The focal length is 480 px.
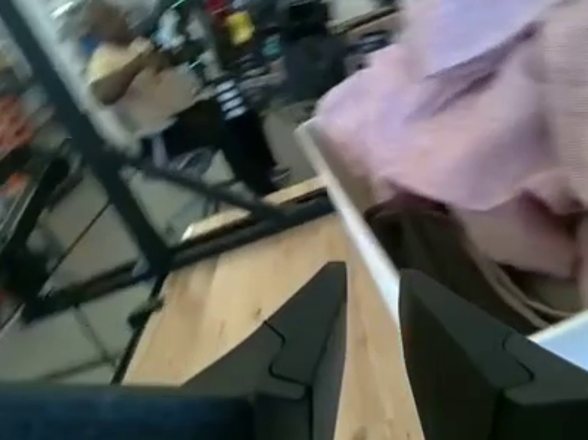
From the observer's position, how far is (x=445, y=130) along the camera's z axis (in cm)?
23.4

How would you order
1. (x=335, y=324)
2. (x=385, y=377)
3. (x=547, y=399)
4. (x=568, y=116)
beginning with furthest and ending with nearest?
(x=385, y=377) → (x=568, y=116) → (x=335, y=324) → (x=547, y=399)

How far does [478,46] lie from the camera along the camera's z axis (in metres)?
0.218

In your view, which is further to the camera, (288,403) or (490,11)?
(490,11)

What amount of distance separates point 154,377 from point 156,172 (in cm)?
34.1

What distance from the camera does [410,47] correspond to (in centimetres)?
23.8

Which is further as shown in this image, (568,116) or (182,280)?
(182,280)

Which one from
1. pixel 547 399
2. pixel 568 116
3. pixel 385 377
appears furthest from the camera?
pixel 385 377

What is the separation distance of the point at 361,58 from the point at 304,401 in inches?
20.77

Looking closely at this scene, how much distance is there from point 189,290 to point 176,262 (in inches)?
4.11

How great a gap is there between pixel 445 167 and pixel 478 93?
1.54 inches

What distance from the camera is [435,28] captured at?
224mm

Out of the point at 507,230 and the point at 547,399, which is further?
the point at 507,230

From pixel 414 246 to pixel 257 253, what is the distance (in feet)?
1.794

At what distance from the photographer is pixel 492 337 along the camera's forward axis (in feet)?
0.227

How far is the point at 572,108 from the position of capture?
180 millimetres

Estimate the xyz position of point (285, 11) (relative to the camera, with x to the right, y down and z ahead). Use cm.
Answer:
(-0.9, -23.7, 54.3)

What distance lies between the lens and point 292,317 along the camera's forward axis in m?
0.079

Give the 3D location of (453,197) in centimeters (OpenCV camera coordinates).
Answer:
(7.6, -1.1, 22.3)

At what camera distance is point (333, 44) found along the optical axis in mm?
532

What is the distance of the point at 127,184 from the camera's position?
0.784 meters

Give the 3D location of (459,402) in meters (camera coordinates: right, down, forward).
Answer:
(0.026, 0.028, 0.073)
